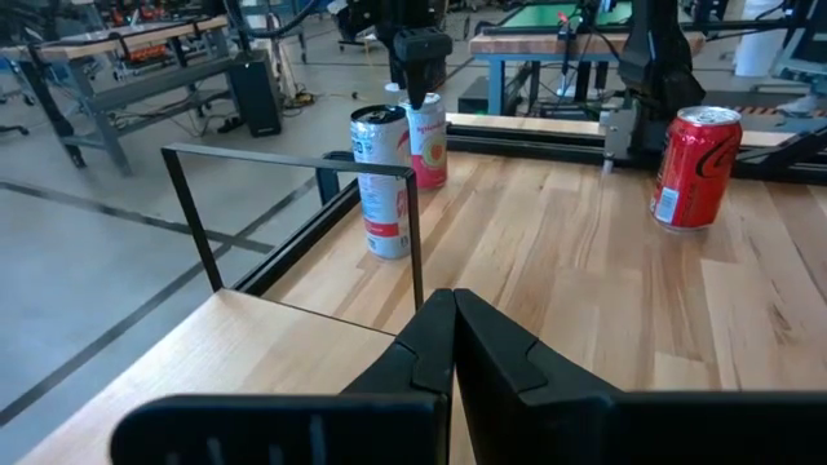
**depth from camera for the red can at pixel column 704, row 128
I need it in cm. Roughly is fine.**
40 centimeters

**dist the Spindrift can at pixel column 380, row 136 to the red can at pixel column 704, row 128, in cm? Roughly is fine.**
31 centimeters

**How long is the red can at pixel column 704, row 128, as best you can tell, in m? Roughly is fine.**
0.13 meters

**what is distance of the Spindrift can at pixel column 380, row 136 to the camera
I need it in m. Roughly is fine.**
0.39 meters

